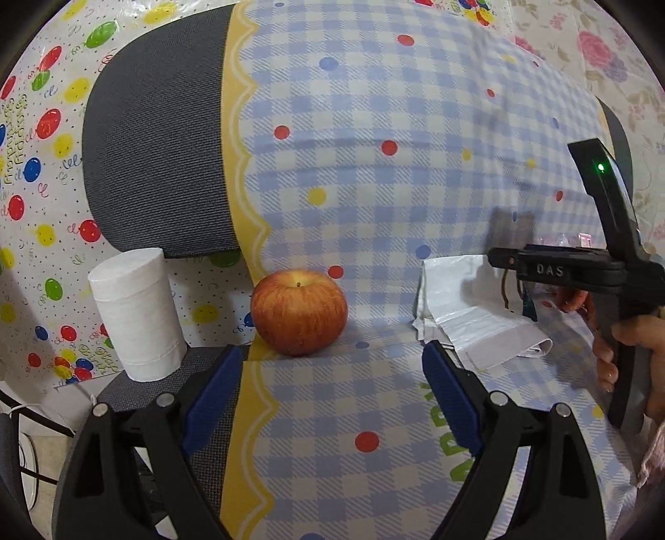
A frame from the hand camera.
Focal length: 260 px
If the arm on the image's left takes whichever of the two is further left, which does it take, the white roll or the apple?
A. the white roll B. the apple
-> A
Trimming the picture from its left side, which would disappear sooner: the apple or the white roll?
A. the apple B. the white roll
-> B
